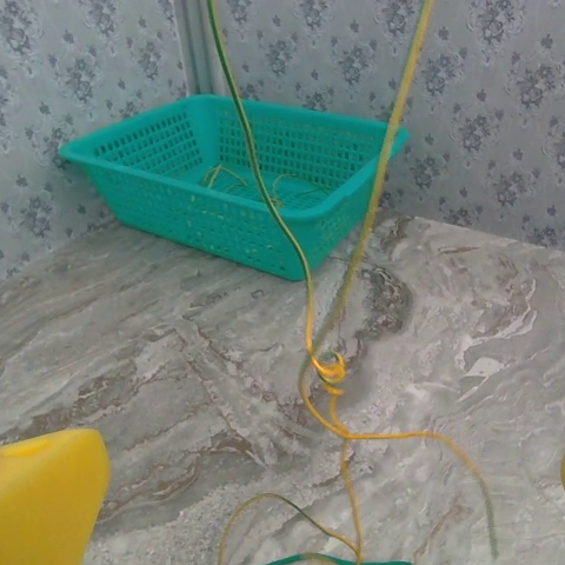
Question: Is there a small knot in view? Answer yes or no.
Answer: yes

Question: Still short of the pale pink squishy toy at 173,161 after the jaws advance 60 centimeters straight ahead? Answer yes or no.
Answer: not in frame

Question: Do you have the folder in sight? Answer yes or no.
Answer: no

